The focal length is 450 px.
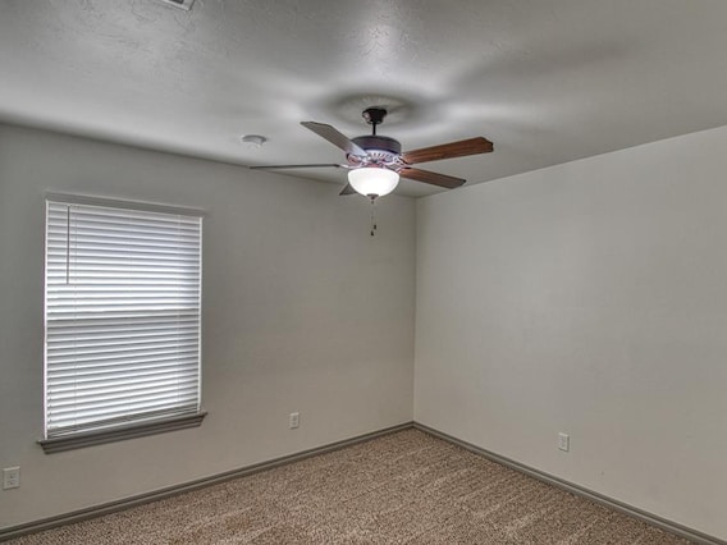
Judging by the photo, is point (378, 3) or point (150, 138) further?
point (150, 138)

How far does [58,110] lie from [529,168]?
10.1ft

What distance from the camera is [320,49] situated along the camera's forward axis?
175 centimetres

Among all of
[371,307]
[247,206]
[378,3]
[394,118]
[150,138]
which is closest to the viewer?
[378,3]

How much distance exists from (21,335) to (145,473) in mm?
1209

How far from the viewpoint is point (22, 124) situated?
2.67 metres

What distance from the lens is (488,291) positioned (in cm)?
388

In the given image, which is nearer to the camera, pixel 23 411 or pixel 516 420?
pixel 23 411

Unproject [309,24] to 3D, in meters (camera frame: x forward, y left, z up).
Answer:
(1.59, 0.19, 0.87)

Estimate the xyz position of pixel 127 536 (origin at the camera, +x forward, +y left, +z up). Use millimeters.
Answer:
(2729, 1404, -1575)

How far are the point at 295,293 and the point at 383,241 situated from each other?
1068 millimetres

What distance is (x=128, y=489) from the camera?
3.07 m

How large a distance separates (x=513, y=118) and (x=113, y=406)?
306cm

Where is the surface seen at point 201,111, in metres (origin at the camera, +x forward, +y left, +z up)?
(2.42, 0.86, 0.85)

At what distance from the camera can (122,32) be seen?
166 cm

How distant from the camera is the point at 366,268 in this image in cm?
428

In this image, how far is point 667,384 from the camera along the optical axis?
2726mm

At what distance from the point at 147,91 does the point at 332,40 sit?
1.03 metres

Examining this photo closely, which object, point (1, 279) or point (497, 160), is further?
point (497, 160)

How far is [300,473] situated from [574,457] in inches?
81.8

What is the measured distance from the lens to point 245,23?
1.59 m

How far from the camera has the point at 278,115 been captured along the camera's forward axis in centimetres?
244

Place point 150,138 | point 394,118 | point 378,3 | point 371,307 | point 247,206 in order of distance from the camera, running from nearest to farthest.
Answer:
1. point 378,3
2. point 394,118
3. point 150,138
4. point 247,206
5. point 371,307
